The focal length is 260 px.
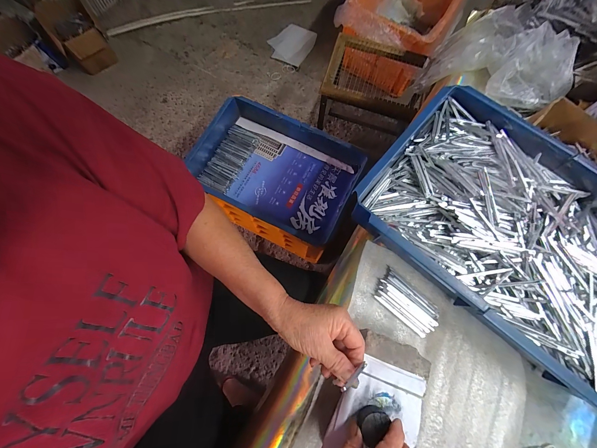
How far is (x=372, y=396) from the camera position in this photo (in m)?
0.316

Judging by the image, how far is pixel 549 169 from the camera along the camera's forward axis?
0.395 metres

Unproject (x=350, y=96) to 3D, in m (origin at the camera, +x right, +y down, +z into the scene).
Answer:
(0.150, -0.371, 0.746)

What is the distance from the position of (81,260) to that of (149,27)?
1261 mm

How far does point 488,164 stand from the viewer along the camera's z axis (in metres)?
0.392

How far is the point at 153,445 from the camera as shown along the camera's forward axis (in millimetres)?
401

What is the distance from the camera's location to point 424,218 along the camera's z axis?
0.404 metres

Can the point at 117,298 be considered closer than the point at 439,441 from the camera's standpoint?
Yes

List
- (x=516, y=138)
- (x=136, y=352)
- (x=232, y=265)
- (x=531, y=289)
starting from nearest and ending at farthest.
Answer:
1. (x=136, y=352)
2. (x=232, y=265)
3. (x=531, y=289)
4. (x=516, y=138)

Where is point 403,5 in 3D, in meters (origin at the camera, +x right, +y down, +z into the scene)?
(0.435, -0.906, 1.064)

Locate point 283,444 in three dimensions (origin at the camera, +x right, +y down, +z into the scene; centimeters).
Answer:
(-2.0, 29.1, 33.8)

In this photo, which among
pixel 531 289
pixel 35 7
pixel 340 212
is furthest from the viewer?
pixel 35 7

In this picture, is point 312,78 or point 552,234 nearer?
point 552,234

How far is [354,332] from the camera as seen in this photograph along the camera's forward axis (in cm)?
27.8

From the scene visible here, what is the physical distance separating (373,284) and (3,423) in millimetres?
376

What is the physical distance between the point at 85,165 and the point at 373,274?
0.361 metres

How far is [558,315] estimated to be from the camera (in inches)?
13.40

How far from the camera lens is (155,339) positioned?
25.5 cm

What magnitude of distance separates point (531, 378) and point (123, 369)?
1.686 ft

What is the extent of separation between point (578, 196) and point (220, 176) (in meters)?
0.711

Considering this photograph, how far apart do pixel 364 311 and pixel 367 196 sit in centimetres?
17.2

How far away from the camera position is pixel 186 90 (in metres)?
1.018

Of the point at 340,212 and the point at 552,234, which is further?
the point at 340,212
